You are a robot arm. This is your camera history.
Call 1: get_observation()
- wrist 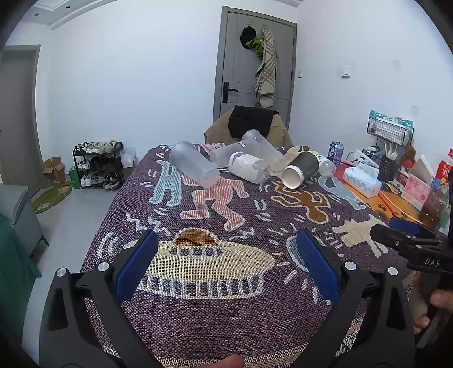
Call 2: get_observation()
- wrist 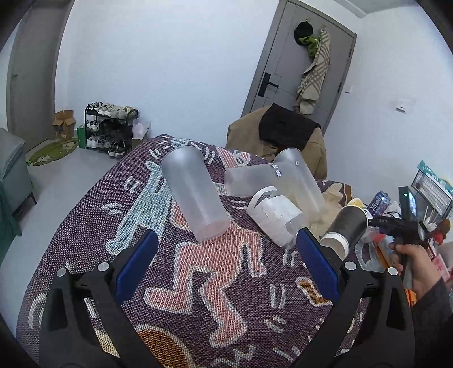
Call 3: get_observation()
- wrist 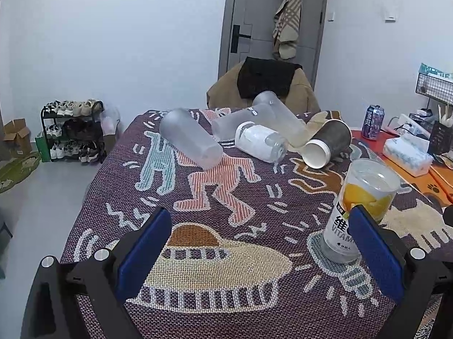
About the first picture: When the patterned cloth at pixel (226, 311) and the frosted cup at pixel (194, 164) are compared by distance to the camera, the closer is the patterned cloth.
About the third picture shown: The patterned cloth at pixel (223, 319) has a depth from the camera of 17.6 cm.
